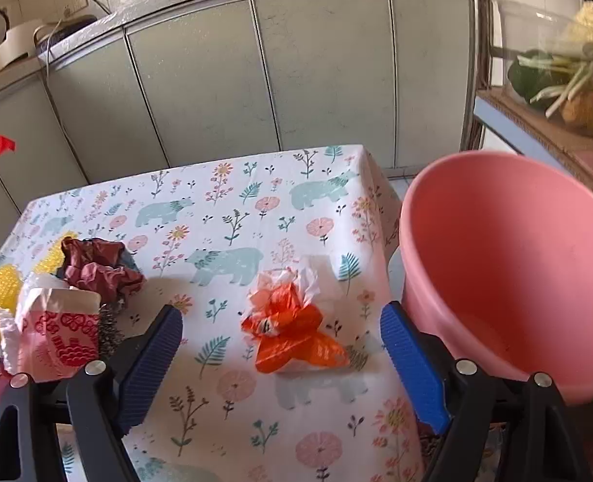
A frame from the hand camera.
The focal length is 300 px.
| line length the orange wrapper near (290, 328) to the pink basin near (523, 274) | 11 in |
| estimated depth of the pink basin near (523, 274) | 10 in |
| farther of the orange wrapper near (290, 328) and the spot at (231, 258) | The spot at (231, 258) |
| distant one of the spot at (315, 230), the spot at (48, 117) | The spot at (48, 117) |
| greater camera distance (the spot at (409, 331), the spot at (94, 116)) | The spot at (94, 116) |
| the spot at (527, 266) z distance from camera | 10 in |
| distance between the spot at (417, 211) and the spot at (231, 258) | 6 in |
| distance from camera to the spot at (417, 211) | 8 in |
